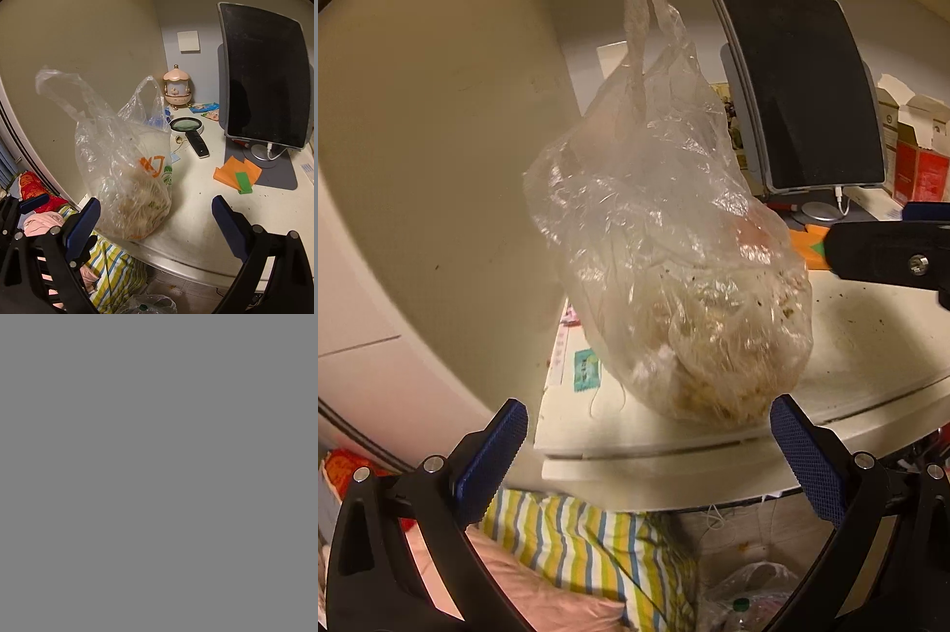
the white desk at (893, 331) depth: 8.4 in.
spatial distance the white desk at (893, 331) to point (830, 106): 11.7 in.
depth to point (687, 502): 11.3 in.
point (404, 407) observed depth: 12.0 in.
distance camera to point (830, 106): 10.0 in.
